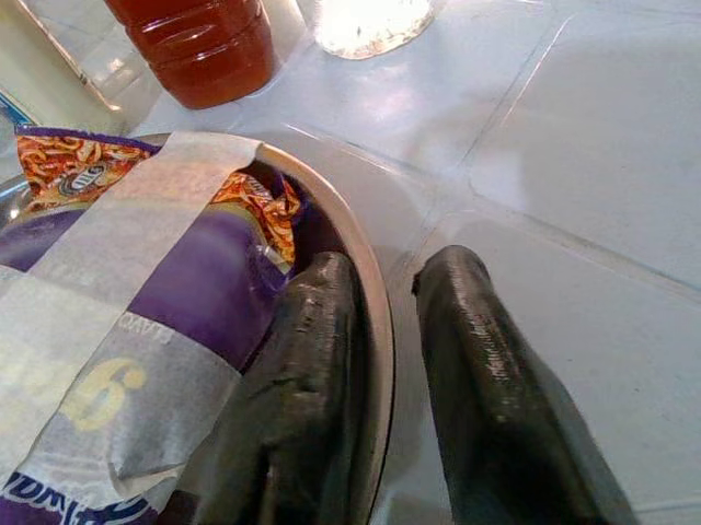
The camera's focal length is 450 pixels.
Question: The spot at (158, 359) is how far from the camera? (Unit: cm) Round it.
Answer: 9

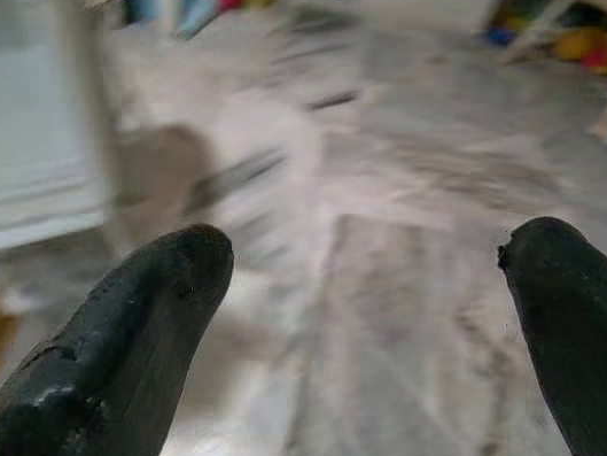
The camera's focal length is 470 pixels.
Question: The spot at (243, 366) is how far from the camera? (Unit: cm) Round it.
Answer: 86

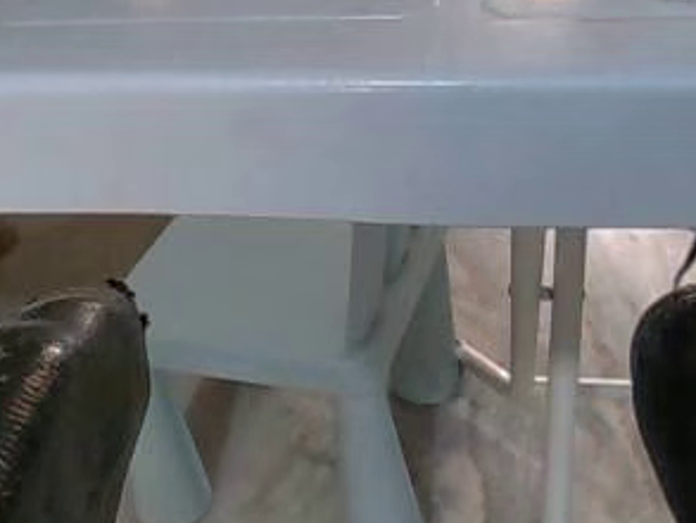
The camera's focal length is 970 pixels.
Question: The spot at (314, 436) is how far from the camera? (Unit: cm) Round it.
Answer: 110

